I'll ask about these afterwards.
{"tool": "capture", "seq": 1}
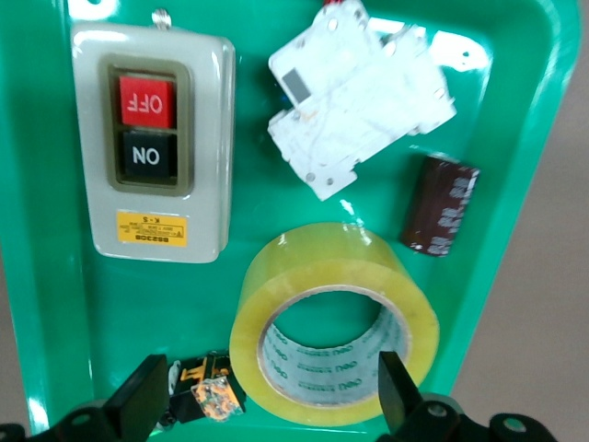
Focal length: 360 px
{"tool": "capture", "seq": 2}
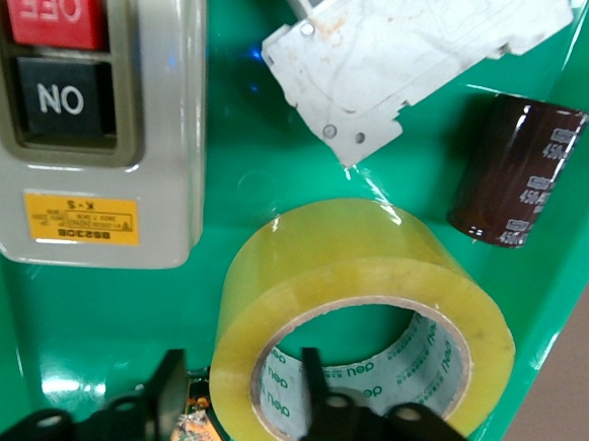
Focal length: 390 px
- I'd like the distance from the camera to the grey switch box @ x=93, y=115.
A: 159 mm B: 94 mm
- B: 94 mm
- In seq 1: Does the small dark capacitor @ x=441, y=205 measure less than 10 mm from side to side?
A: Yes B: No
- B: No
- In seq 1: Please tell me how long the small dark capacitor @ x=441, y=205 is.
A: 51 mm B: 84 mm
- A: 51 mm
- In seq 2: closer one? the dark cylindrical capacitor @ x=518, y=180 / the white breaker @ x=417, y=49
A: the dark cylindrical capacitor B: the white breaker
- B: the white breaker
